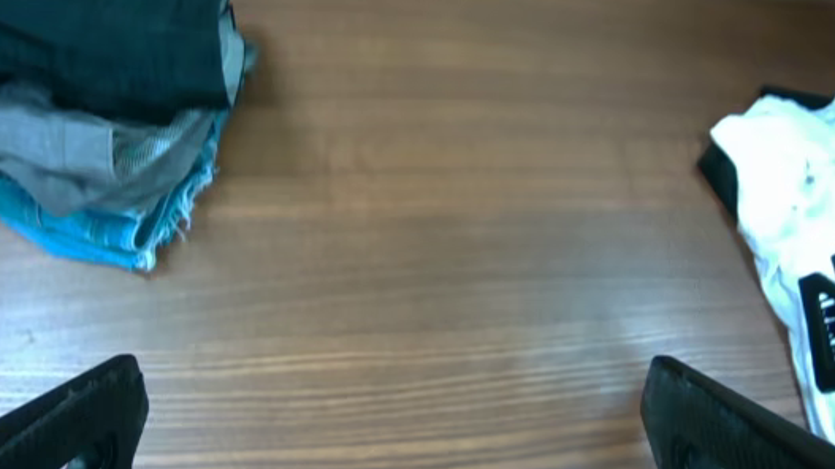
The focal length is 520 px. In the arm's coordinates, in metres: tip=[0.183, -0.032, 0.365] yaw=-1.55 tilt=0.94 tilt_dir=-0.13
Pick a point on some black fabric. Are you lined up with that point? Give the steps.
Black fabric: pixel (89, 22)
Spot straight below the gripper: (306, 442)
Offset right in the picture ≈ -0.188 m
Offset up in the picture ≈ 0.271 m
Picture right, in the arm's axes = (cos(yaw), sin(yaw)) = (cos(-1.55), sin(-1.55)) = (0.021, -1.000)
Picture up, in the arm's axes = (-sin(yaw), cos(yaw)) = (1.000, 0.021)
Move = offset right * picture right + offset up * picture up = -0.188 * (0.021, -1.000) + 0.271 * (1.000, 0.021) = (0.267, 0.194) m
Goal = tip + move = (0.183, -0.032) + (0.267, 0.194) = (0.450, 0.162) m
Length of the move = sqrt(0.267^2 + 0.194^2) = 0.330 m
Lined up (within 0.02 m)? 0.330 >= 0.02, so no
